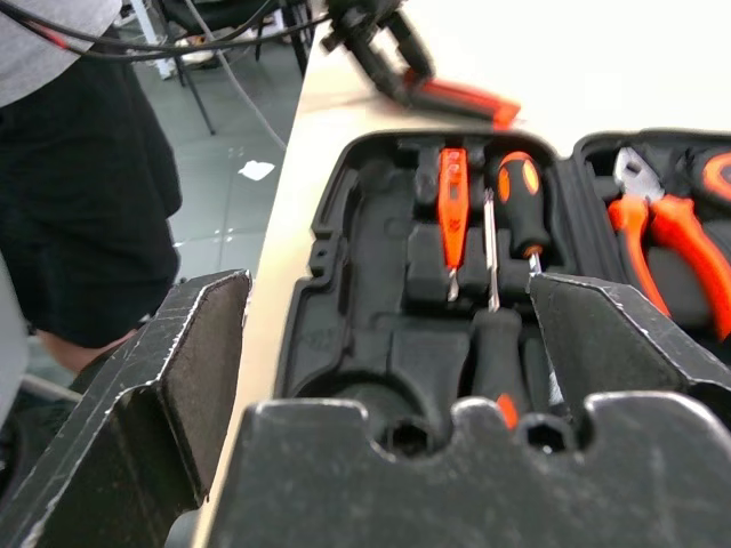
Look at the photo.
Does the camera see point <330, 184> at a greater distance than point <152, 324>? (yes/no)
yes

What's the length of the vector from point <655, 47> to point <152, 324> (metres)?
0.542 metres

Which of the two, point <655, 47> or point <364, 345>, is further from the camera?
point <655, 47>

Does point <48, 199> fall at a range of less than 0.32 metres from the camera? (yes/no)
no

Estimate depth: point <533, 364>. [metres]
0.200 metres

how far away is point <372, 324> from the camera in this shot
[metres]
0.232 metres

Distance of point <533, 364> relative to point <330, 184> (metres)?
0.154 metres

